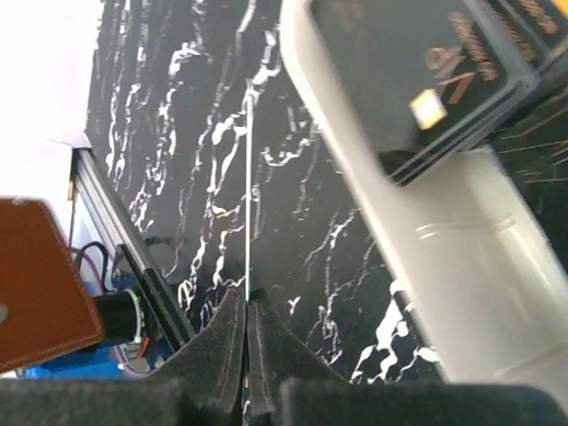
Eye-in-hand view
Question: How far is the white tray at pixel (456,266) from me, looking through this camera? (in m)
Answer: 0.171 meters

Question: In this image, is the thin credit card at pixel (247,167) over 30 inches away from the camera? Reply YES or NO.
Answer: NO

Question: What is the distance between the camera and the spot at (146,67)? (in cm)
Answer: 51.3 centimeters

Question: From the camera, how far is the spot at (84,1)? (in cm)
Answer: 61.4 centimeters

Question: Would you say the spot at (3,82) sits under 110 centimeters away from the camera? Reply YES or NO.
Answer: YES

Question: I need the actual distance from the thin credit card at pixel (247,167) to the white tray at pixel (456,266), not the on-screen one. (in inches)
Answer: 8.9 inches

